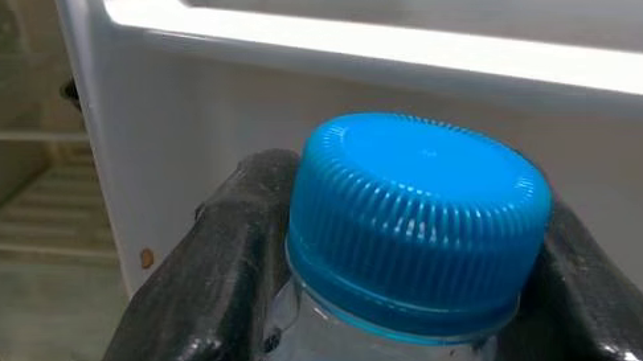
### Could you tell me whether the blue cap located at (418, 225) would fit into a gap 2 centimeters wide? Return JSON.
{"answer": false}

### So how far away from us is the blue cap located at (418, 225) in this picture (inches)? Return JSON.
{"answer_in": 2.3}

